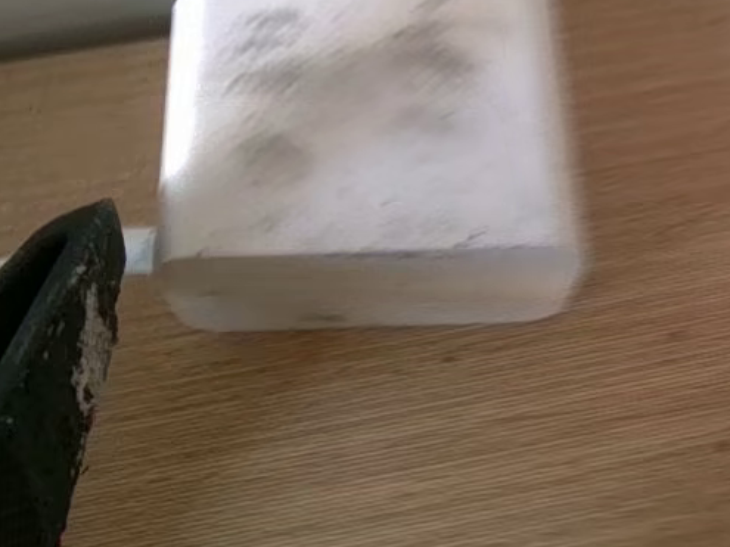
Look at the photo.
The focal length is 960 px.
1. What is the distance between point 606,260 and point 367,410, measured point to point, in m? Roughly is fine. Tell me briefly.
As the crow flies, point 606,260 to point 367,410 is 0.05m.
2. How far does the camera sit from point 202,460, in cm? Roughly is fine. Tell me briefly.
Measured from the camera, point 202,460 is 16cm away.
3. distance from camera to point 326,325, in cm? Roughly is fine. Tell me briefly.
From where the picture was taken, point 326,325 is about 17cm away.
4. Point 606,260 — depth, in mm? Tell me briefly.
Looking through the camera, point 606,260 is about 179mm away.
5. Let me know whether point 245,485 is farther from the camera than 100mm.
yep
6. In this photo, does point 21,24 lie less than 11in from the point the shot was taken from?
yep
